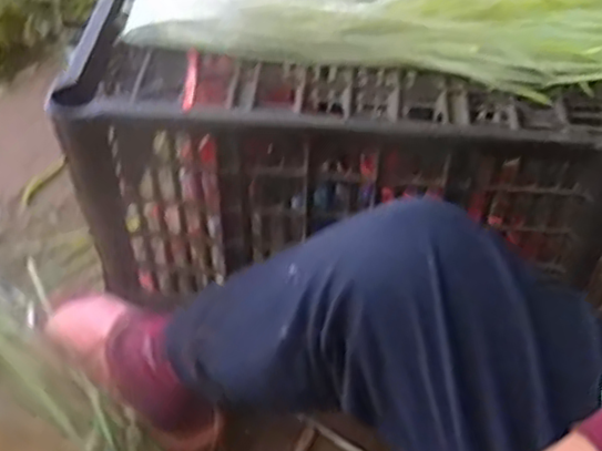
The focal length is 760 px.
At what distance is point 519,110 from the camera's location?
0.664m

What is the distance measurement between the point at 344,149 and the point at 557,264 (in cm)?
25.2

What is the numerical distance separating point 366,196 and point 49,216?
1.518ft

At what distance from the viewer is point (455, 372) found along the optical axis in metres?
0.441

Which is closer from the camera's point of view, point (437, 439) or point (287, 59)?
point (437, 439)

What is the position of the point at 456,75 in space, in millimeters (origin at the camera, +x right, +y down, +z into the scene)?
(140, -135, 675)

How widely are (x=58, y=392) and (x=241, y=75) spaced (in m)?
0.324

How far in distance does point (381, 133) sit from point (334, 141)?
0.040 m

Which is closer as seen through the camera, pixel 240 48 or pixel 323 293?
pixel 323 293

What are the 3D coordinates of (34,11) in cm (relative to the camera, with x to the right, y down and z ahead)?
(-41.4, -33.3, 116.8)

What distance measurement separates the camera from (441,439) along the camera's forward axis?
445 mm

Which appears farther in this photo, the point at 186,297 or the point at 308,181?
the point at 186,297

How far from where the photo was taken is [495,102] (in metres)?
0.668

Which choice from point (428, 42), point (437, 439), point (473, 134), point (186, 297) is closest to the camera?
point (437, 439)

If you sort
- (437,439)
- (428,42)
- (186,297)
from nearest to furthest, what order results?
(437,439) → (428,42) → (186,297)

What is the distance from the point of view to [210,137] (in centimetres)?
64.2

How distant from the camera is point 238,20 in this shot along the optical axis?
0.695 meters

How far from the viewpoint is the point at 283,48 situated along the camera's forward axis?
0.685 metres

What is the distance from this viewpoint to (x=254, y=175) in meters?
0.666

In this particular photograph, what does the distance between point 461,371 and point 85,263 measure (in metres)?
0.557

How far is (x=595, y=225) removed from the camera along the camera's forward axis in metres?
0.676

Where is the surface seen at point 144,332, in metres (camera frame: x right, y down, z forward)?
(-0.141, 0.097, 0.691)

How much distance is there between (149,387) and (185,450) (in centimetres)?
7.0
